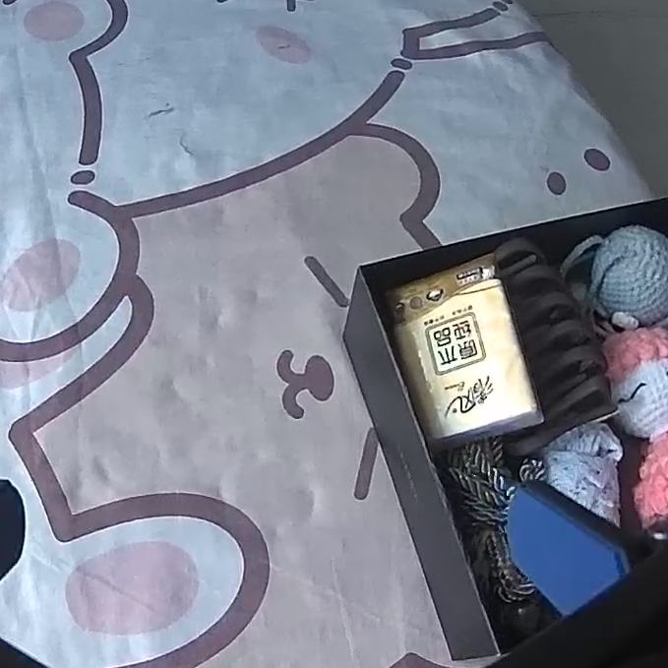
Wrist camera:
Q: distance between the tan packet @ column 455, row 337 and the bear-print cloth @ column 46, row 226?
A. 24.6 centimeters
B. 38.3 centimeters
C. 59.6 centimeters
A
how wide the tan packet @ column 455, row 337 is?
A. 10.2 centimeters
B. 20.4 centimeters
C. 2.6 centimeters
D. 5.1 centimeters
D
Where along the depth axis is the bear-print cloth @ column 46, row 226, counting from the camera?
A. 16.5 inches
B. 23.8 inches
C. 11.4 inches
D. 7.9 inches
A
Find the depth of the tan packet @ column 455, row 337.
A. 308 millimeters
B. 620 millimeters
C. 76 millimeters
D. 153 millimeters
A
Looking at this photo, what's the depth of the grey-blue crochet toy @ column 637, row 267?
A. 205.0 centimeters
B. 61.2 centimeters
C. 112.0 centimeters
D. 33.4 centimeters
D
